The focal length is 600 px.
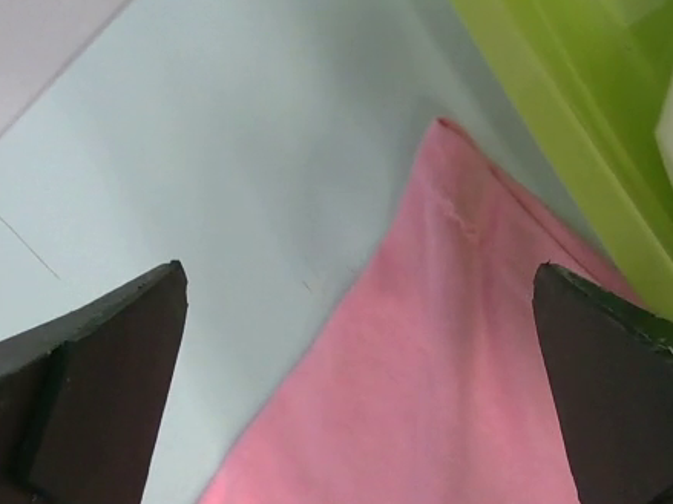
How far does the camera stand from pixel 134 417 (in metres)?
0.120

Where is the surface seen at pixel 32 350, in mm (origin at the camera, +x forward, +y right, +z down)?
(94, -46, 15)

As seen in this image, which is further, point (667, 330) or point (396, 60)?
point (396, 60)

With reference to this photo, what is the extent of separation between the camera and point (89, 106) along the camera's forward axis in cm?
25.7

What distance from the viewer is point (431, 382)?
0.687 ft

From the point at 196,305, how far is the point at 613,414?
17.8 cm

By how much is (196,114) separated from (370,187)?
0.256 feet

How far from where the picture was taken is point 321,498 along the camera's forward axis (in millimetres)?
234

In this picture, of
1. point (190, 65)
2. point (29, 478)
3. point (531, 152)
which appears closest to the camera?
point (29, 478)

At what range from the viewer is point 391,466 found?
22.0 centimetres

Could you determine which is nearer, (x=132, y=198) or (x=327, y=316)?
(x=327, y=316)

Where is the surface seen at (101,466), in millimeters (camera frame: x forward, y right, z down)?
(106, -40, 36)

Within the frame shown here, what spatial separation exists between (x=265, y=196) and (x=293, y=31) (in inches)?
2.43

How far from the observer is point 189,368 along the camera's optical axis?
9.94 inches

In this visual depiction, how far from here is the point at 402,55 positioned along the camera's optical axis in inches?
7.83

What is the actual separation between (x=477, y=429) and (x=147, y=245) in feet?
0.489

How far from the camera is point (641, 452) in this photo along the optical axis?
92 millimetres
